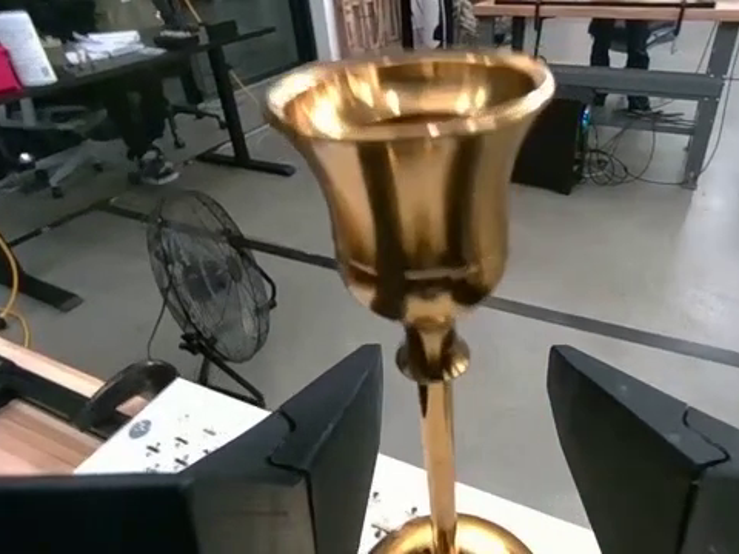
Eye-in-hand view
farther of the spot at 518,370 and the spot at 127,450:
spot at 518,370
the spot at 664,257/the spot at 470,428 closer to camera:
spot at 470,428
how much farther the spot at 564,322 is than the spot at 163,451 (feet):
5.1
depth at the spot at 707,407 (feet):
4.5
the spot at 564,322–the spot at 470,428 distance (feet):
2.0
